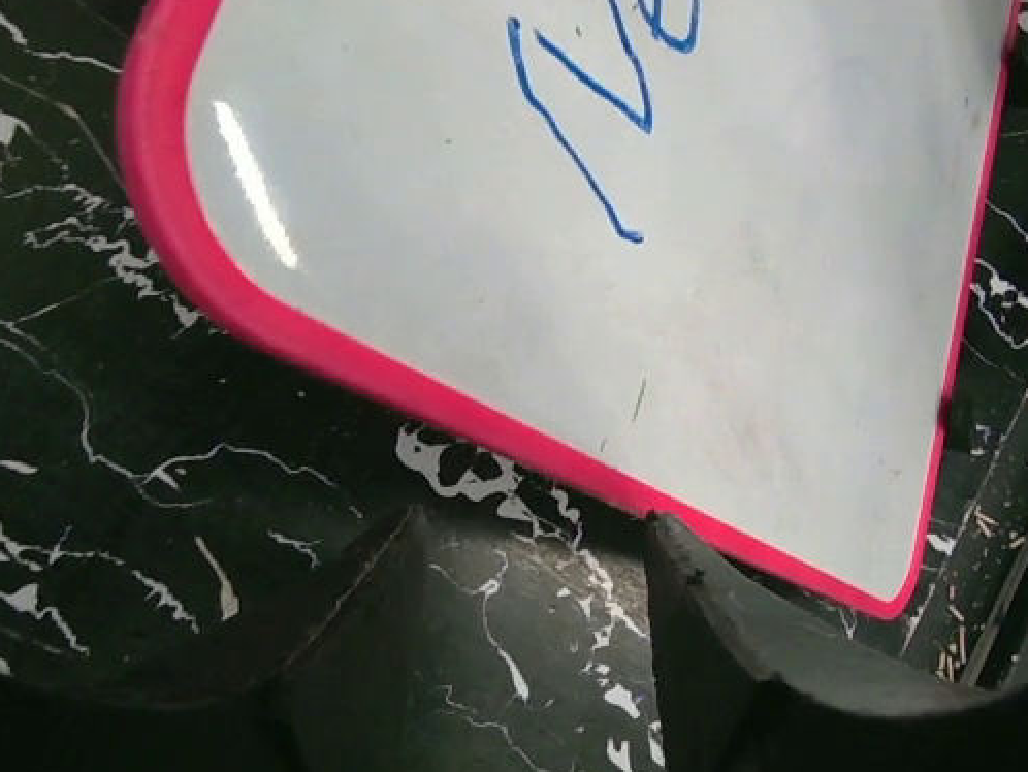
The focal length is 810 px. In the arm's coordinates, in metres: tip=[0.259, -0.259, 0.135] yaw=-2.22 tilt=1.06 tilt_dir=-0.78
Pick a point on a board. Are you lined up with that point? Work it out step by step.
Board: pixel (609, 197)
Spot straight below the gripper: (447, 548)
Error right in the picture ≈ 0.010 m
Error up in the picture ≈ 0.060 m
Picture right, in the arm's axes = (cos(yaw), sin(yaw)) = (cos(-2.22), sin(-2.22)) = (-0.605, -0.797)
Picture up, in the arm's axes = (-sin(yaw), cos(yaw)) = (0.797, -0.605)
Move = error right × picture right + error up × picture up = 0.010 × (-0.605, -0.797) + 0.060 × (0.797, -0.605) = (0.042, -0.044) m
Target = tip + move = (0.259, -0.259) + (0.042, -0.044) = (0.301, -0.303) m
Distance to move = √(0.042² + (-0.044)²) = 0.061 m
Lined up (within 0.02 m)? 0.061 ≥ 0.02, so no
